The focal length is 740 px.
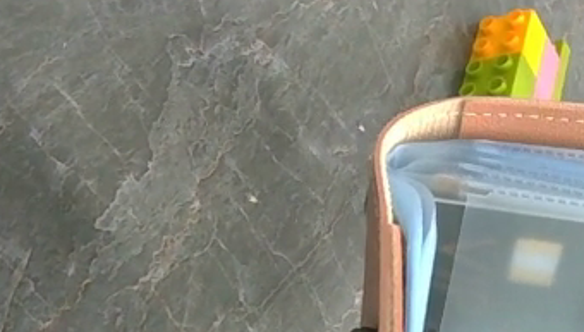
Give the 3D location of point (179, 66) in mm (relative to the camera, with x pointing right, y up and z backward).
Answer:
(-34, 31, -247)

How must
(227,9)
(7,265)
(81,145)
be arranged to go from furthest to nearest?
(227,9), (81,145), (7,265)

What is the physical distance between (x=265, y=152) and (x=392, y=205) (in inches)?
5.83

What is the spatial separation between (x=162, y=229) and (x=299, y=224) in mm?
62

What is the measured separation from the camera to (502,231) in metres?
0.129

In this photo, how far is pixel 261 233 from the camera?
0.263 metres

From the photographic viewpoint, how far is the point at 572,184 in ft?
0.412

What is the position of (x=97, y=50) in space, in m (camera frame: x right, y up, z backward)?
(-0.054, 0.032, -0.226)

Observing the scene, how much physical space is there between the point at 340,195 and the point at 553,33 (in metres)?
0.264

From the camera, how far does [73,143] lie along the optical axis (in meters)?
0.216

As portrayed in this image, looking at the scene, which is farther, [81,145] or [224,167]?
[224,167]

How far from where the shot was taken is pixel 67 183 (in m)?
0.213

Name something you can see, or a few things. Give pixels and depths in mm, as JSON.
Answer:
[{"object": "table", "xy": [14, 95], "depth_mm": 205}]

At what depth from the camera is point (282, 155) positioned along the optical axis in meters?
0.276

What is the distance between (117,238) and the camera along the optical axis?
221 mm

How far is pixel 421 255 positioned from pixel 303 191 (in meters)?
0.159

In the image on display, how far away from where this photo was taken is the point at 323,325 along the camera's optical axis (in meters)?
0.281

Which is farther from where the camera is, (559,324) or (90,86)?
(90,86)
